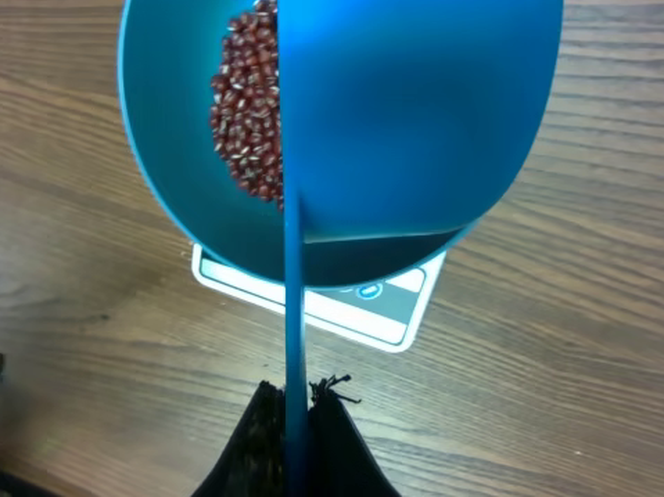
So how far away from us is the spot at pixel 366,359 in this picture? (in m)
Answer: 0.30
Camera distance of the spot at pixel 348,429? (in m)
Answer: 0.07
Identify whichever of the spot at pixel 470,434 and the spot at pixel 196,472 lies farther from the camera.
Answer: spot at pixel 196,472
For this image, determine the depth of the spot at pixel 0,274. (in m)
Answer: 0.36
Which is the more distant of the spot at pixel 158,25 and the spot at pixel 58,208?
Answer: spot at pixel 58,208
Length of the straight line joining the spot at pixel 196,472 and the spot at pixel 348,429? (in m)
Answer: 0.35
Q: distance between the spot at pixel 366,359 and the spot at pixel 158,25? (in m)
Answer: 0.23
